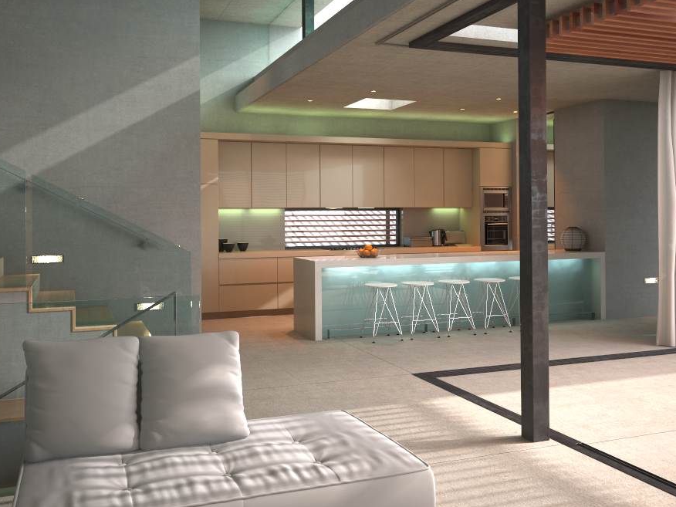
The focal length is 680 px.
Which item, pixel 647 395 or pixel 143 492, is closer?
pixel 143 492

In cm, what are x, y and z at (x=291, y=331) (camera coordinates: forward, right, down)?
(840, -57, 95)

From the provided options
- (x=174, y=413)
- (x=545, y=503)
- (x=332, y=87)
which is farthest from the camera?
(x=332, y=87)

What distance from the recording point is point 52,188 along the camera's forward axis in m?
5.45

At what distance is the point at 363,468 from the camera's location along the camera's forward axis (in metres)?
2.78

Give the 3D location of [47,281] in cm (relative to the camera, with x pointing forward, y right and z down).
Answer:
(548, -235, 22)

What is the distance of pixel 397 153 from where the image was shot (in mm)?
10534

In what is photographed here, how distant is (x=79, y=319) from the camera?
11.8 feet

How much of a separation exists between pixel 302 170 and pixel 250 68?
5.71ft

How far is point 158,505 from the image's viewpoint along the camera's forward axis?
8.03ft

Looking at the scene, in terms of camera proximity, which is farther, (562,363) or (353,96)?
(353,96)

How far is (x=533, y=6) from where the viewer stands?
4188mm

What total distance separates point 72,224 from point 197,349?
289 cm

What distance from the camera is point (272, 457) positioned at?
2907 millimetres

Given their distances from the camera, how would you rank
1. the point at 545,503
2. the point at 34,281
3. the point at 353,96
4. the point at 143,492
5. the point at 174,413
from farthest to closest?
1. the point at 353,96
2. the point at 34,281
3. the point at 545,503
4. the point at 174,413
5. the point at 143,492

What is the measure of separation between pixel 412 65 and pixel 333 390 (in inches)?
134

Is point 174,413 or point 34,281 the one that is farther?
point 34,281

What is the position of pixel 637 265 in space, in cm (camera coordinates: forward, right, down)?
(944, 409, 15)

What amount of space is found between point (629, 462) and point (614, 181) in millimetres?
5979

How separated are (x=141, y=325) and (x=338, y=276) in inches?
175

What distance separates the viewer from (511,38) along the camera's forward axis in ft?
19.7

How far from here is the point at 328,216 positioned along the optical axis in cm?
1076

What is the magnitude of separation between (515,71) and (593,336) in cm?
318
